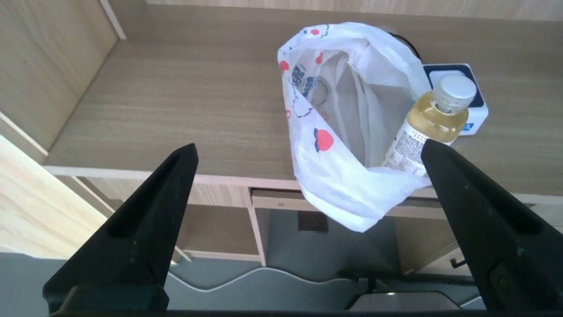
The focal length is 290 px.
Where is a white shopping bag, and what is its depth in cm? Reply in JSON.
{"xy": [343, 114], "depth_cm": 50.5}
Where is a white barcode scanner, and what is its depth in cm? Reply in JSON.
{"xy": [476, 120], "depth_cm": 46.1}
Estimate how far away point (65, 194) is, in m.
0.53
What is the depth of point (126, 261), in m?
0.07
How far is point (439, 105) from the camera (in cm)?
31.2
